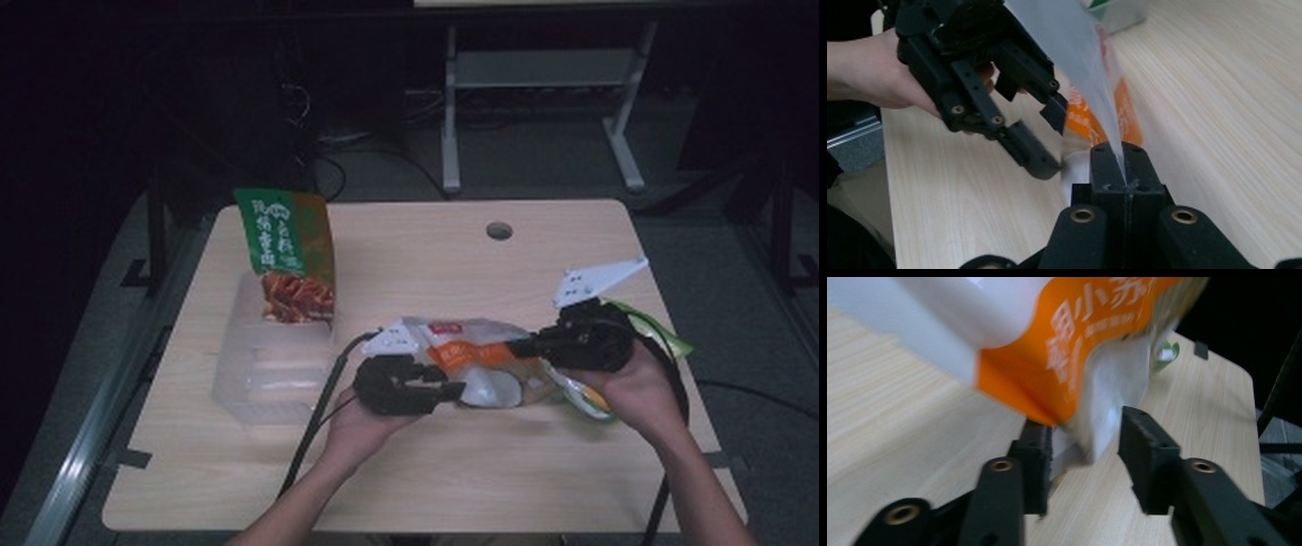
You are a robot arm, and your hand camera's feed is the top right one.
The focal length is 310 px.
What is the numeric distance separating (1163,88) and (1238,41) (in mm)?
118

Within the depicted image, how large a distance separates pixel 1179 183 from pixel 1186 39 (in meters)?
0.194

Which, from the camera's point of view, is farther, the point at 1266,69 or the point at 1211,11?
the point at 1211,11

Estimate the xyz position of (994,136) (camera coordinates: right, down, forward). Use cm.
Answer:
(-4.2, 0.1, 19.0)

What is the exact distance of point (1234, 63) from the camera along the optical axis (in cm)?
32.9

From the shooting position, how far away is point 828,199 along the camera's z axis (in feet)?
1.351

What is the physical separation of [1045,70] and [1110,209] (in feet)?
0.518

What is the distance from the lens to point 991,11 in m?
0.196

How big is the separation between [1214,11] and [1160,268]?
407 millimetres

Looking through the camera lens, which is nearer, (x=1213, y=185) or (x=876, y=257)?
(x=1213, y=185)

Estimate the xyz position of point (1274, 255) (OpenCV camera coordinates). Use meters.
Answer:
(0.157, 0.090, 0.213)

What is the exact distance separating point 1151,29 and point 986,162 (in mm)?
259

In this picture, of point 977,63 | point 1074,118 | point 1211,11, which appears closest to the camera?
point 1074,118

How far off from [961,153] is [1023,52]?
0.148 metres

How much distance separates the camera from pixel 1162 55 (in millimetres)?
354

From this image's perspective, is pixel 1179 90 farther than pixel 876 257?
No

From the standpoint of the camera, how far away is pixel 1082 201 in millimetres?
88

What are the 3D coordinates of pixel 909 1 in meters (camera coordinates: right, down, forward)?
(-0.091, -0.078, 0.186)

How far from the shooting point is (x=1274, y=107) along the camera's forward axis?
0.287 meters

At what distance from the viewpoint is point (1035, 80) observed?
216 millimetres

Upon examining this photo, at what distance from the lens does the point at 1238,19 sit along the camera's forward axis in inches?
14.64

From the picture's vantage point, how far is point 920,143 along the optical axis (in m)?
0.334

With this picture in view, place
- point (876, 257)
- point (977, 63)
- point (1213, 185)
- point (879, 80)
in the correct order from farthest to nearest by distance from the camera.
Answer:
1. point (876, 257)
2. point (1213, 185)
3. point (879, 80)
4. point (977, 63)
